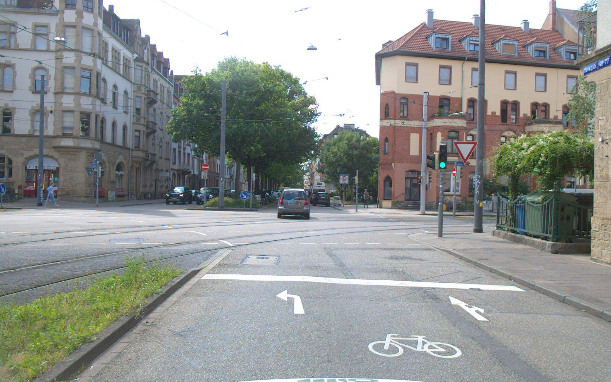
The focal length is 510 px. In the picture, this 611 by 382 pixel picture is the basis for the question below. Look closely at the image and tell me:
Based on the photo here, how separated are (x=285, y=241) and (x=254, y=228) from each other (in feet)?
15.5

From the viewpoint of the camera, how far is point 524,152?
1515 centimetres

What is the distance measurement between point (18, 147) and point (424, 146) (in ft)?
121

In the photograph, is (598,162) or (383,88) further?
(383,88)

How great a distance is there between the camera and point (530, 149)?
14674mm

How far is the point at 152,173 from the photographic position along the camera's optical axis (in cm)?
6625

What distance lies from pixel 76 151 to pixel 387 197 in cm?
2878

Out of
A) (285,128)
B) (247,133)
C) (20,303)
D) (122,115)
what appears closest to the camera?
(20,303)

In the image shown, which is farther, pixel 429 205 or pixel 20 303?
pixel 429 205

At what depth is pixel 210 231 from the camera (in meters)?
17.6

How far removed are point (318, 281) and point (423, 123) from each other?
34829mm

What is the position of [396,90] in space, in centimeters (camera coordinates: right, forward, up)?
(835, 4978, 901)

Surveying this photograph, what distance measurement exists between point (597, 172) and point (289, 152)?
4692 cm

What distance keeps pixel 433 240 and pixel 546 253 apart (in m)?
4.52

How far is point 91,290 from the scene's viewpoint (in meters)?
6.73

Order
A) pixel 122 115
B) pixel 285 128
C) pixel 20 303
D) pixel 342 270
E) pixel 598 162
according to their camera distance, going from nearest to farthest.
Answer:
pixel 20 303 → pixel 342 270 → pixel 598 162 → pixel 285 128 → pixel 122 115

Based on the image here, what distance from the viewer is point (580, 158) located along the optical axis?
44.8 ft

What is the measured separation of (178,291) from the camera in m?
7.59

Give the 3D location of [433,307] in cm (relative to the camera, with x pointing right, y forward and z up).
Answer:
(166, 694, -154)

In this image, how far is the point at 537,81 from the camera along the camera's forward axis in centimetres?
5298

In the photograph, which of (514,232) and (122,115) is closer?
(514,232)

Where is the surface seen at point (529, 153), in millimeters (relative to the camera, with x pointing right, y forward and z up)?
(6308, 14803, 942)

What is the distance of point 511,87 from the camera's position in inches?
2063
